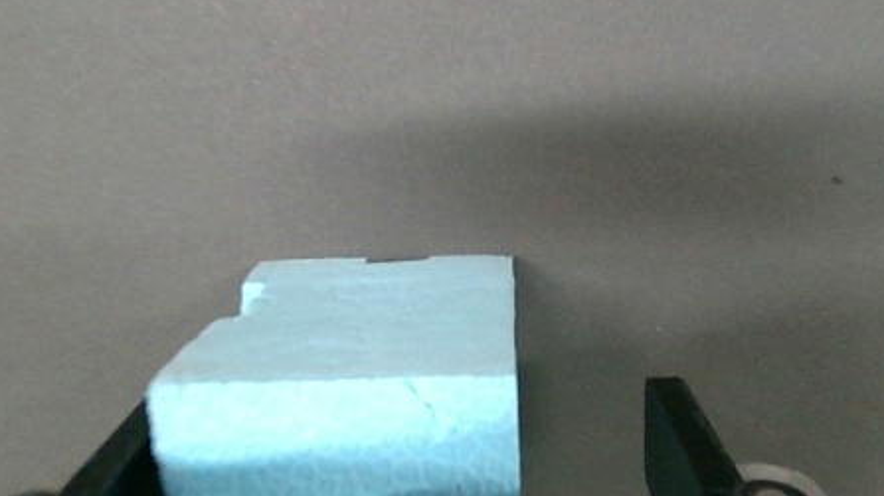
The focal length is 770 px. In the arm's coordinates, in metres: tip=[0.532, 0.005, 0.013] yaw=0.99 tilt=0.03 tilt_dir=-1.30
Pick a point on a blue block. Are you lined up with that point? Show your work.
Blue block: at (353, 429)
Going straight down, the gripper lands at: (424, 430)
Error right in the image ≈ -0.005 m
Error up in the image ≈ 0.026 m
Image right, in the arm's axes = (cos(yaw), sin(yaw)) = (cos(0.99), sin(0.99)) = (0.549, 0.836)
Image up, in the arm's axes = (-sin(yaw), cos(yaw)) = (-0.836, 0.549)
Move = error right · image right + error up · image up = -0.005 · (0.549, 0.836) + 0.026 · (-0.836, 0.549) = (-0.024, 0.010) m
Goal = tip + move = (0.532, 0.005) + (-0.024, 0.010) = (0.508, 0.015) m
Distance to move = √((-0.024)² + 0.010²) = 0.026 m
Lined up (within 0.02 m)? 0.026 ≥ 0.02, so no
